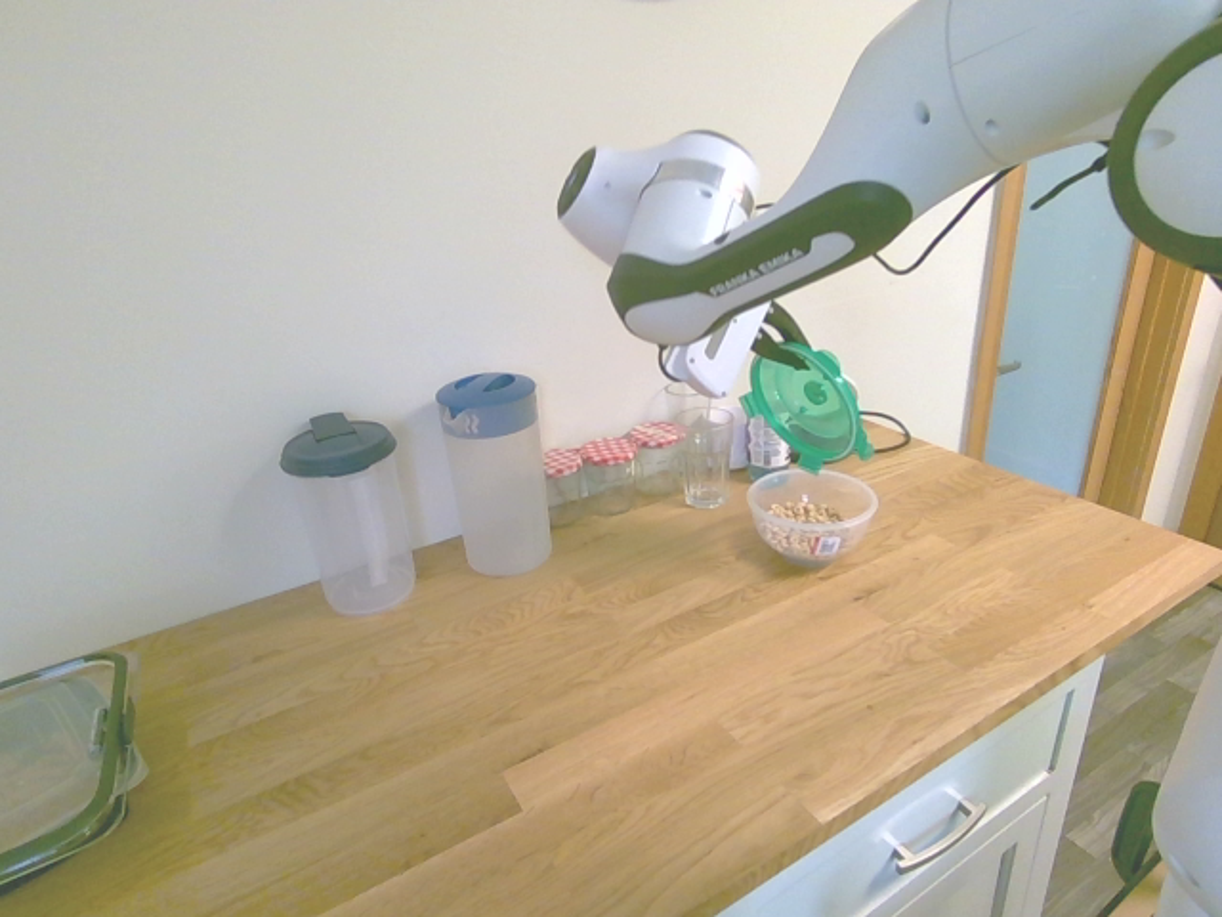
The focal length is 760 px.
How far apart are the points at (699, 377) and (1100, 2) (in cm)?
45.6
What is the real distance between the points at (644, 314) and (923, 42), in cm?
25.9
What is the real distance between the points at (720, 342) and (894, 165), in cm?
34.0
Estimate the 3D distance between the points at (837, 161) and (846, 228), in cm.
4.0
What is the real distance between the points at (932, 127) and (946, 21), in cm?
5.1
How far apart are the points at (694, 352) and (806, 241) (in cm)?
27.7
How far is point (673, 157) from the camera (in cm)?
61.2
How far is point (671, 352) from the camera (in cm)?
76.3
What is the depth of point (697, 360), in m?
0.764
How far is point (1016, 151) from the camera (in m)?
0.433
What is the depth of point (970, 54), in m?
0.402
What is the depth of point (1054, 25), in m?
0.371
